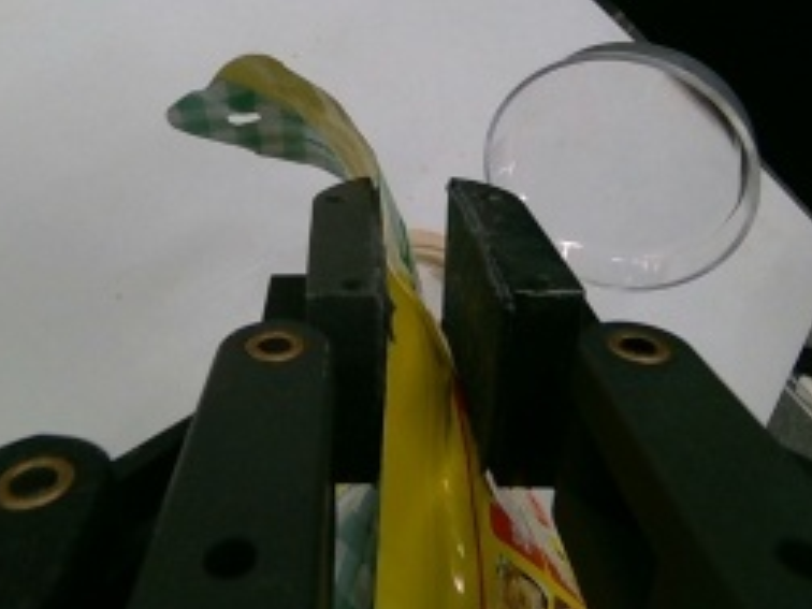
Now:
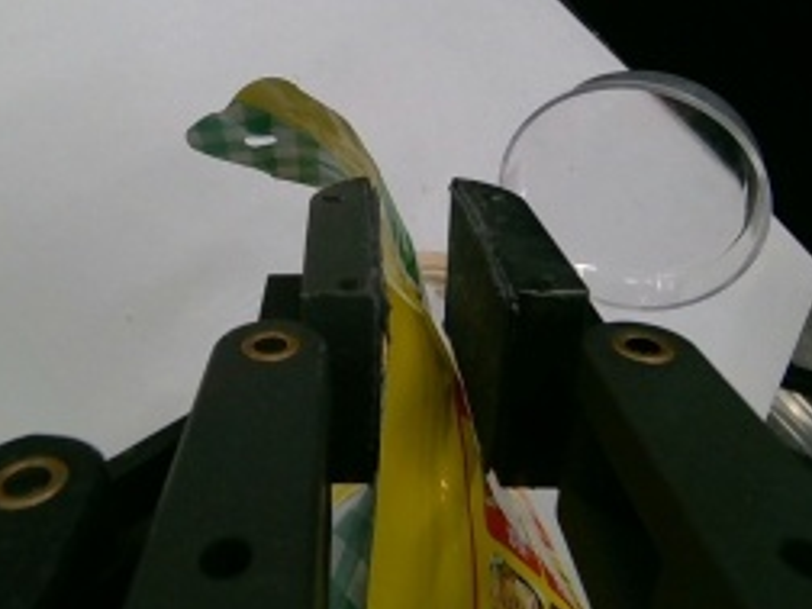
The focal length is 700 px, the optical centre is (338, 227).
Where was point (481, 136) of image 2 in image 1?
[484, 115]
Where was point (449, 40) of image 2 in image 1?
[453, 17]
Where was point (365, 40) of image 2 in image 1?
[366, 17]
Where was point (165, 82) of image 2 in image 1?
[160, 60]
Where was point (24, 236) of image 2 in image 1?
[15, 214]
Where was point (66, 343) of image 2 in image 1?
[55, 319]
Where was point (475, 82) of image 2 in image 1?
[479, 60]
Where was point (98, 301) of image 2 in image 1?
[88, 278]
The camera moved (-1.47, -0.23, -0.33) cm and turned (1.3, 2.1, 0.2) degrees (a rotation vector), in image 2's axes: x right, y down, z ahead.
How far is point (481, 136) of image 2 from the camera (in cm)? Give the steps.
Match in image 1: (484, 115)
Lens distortion: small
With the camera's turn undone = (484, 115) rotated by (-1.3, -2.1, -0.2) degrees = (457, 131)
Parallax in x = 457 − 481 = -24 px
Pixels from centre = 457 − 338 = 119 px
Depth = (focal length × move right − pixels from centre × move ahead) ÷ parallax = (700 × (-1.47) − 119 × (-0.33)) ÷ (-24) = (-1029 − (-39.27)) ÷ (-24) = -989.73 ÷ (-24) = 41.2 cm
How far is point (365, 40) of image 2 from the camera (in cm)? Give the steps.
Match in image 1: (366, 17)
Lens distortion: small
With the camera's turn undone = (366, 17) rotated by (-1.3, -2.1, -0.2) degrees = (340, 34)
Parallax in x = 340 − 365 = -25 px
Pixels from centre = 340 − 338 = 2 px
Depth = (focal length × move right − pixels from centre × move ahead) ÷ parallax = (700 × (-1.47) − 2 × (-0.33)) ÷ (-25) = (-1029 − (-0.66)) ÷ (-25) = -1028.34 ÷ (-25) = 41.1 cm
